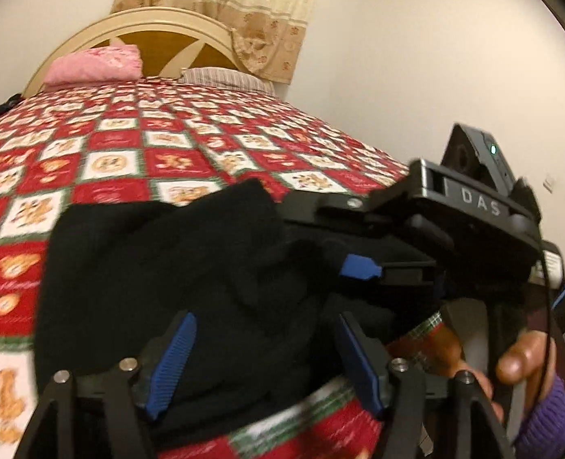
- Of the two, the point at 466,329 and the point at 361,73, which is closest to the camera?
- the point at 466,329
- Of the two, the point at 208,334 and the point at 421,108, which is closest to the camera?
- the point at 208,334
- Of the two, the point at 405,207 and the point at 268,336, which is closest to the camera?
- the point at 405,207
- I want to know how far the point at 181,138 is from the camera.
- 38.9 cm
